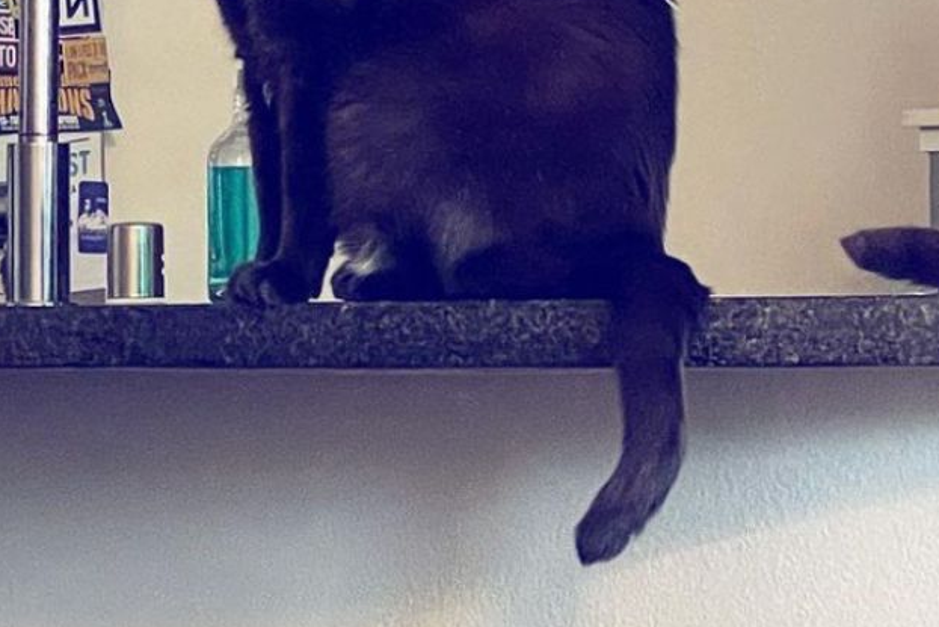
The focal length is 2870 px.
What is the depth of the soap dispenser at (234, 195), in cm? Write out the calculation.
Edges: (236, 90), (236, 271)
True span: about 13.5 cm
Span in the image = 271 - 90 = 181 px
Depth = focal length * true span / span in the image = 2870 * 13.5 / 181 = 214.1 cm
